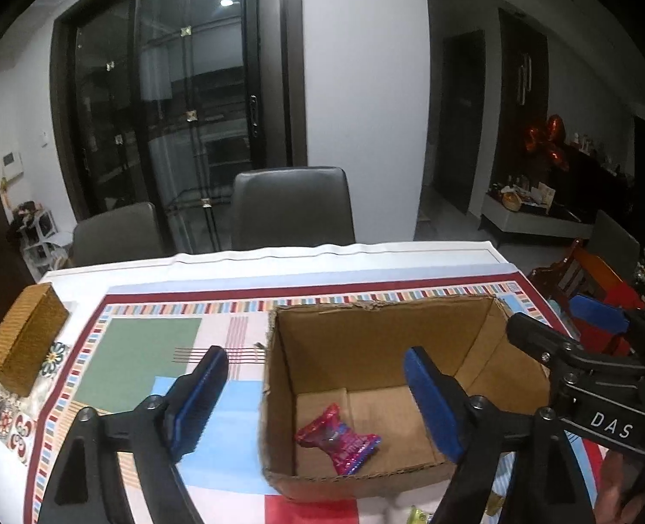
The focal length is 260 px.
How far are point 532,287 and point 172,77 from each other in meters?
1.688

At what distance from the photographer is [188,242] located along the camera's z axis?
1.544 metres

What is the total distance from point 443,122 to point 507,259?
1964 millimetres

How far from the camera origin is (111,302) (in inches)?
17.42

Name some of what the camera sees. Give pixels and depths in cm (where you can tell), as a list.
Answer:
- pink snack packet (336,444): 21.7 cm
- open cardboard box (383,334): 24.8 cm
- woven wicker box (24,342)

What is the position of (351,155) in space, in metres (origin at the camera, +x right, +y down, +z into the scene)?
(0.143, -0.515, 1.196)

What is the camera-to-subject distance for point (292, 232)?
82.0cm

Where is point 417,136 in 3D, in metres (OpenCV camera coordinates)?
(0.472, -0.629, 1.149)

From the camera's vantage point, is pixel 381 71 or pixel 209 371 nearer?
pixel 209 371

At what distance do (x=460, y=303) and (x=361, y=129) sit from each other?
1.112 meters

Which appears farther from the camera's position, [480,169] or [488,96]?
[480,169]

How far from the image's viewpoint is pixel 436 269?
1.733 feet

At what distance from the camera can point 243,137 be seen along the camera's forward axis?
1.216 meters

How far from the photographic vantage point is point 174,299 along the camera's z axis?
0.454 meters

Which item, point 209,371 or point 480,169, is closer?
point 209,371

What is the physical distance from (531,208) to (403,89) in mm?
1695

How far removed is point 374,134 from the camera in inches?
44.92

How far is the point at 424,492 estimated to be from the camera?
0.608 ft
